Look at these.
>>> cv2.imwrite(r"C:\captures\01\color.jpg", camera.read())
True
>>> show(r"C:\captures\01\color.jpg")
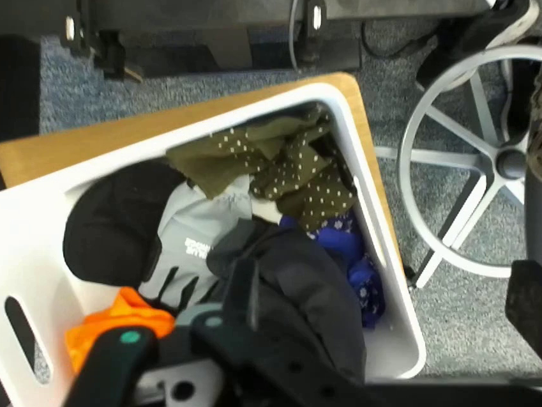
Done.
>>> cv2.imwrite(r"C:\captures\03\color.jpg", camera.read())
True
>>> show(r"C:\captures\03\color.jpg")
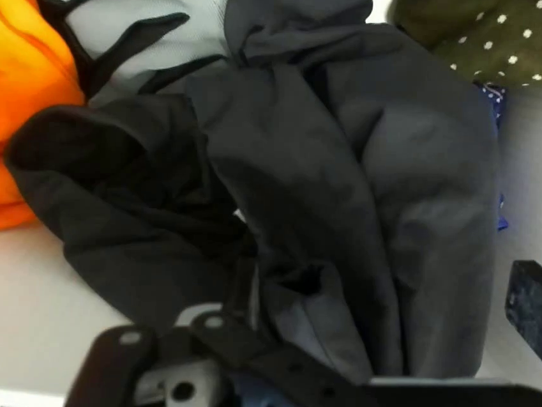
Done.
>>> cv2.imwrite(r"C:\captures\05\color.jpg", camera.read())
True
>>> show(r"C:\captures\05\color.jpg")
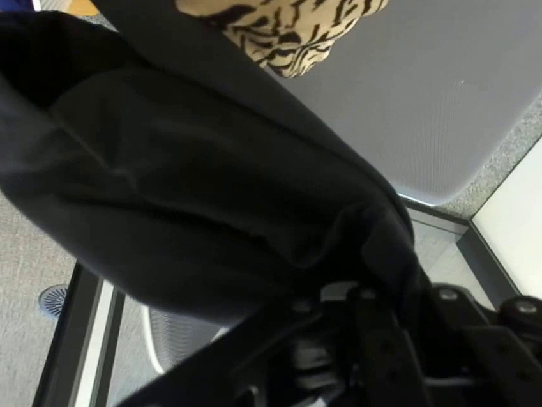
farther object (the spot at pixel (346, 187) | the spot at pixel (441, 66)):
the spot at pixel (441, 66)
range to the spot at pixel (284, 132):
0.150 m
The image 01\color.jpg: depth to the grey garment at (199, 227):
0.521 m
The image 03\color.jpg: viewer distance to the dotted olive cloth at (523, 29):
0.203 m
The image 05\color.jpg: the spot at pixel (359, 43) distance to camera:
0.647 m
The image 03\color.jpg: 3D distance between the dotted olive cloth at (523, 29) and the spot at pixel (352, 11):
0.076 m
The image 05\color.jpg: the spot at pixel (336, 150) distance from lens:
0.147 m
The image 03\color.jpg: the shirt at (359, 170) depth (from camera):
0.194 m
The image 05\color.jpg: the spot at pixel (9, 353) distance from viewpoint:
2.253 m
